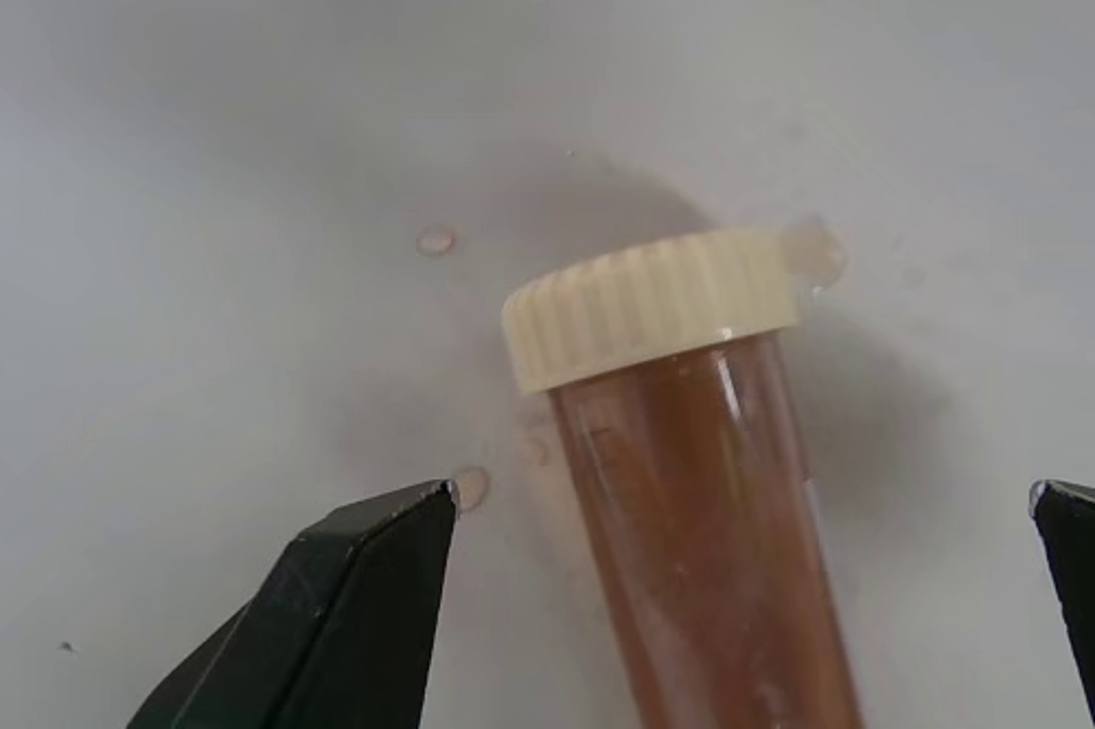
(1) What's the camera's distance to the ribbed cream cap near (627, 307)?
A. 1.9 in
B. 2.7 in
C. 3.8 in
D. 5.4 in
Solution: C
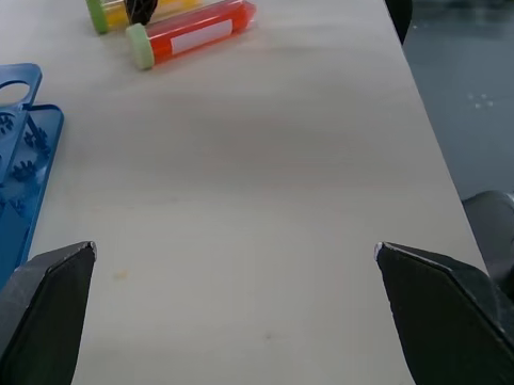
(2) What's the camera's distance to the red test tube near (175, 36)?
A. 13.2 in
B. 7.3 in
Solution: A
